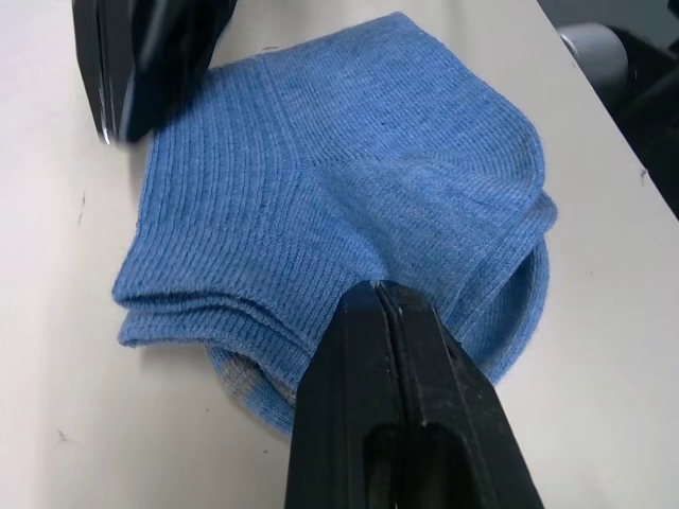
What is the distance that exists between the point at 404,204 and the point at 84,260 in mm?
87

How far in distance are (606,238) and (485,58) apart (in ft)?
0.235

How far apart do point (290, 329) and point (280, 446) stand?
1.02 inches

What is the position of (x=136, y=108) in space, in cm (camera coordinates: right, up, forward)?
(-5.2, 3.7, 10.7)

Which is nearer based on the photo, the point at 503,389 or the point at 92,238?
the point at 503,389

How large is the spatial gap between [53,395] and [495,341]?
103 millimetres

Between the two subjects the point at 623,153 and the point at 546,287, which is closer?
the point at 546,287

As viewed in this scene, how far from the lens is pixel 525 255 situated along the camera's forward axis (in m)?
0.093

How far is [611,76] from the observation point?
301mm

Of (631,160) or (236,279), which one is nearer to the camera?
(236,279)

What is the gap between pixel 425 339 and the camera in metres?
0.069

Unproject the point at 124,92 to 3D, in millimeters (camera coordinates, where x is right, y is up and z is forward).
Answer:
(-53, 39, 102)

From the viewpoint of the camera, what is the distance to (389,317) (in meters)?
0.076

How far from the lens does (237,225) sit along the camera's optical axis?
0.101 metres

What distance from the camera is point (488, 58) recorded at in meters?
0.139

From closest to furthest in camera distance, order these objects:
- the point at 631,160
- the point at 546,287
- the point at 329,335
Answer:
the point at 329,335 < the point at 546,287 < the point at 631,160

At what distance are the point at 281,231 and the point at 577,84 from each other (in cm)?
10.8

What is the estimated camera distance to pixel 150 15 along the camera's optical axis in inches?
3.69

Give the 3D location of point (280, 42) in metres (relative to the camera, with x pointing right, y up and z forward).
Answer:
(-0.021, 0.075, 0.150)

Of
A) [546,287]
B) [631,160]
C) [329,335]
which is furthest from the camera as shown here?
[631,160]

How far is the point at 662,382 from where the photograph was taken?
94mm

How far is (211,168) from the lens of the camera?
109mm

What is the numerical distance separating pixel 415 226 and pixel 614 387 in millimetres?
57
